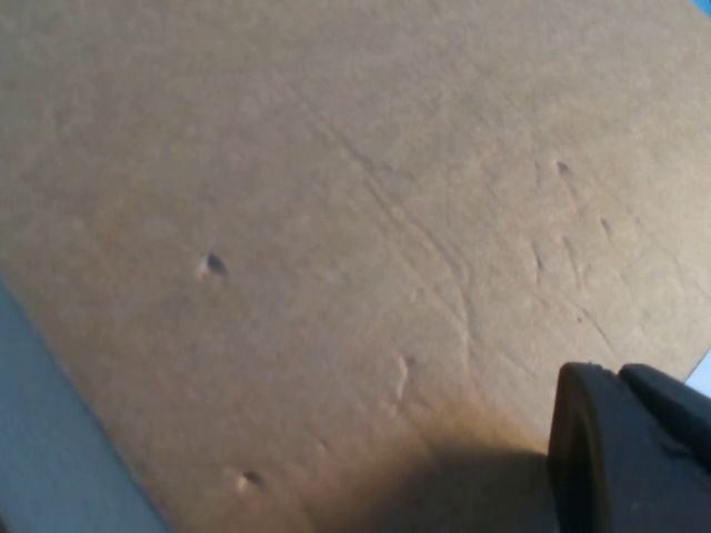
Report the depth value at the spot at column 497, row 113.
~7.1 inches.
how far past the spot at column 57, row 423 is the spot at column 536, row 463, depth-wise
~0.8 inches.
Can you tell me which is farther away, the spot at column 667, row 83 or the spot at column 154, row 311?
The spot at column 667, row 83.
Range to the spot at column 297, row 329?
~4.8 inches.
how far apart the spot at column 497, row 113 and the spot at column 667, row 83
~3.1 inches.
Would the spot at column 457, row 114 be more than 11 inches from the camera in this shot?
No.
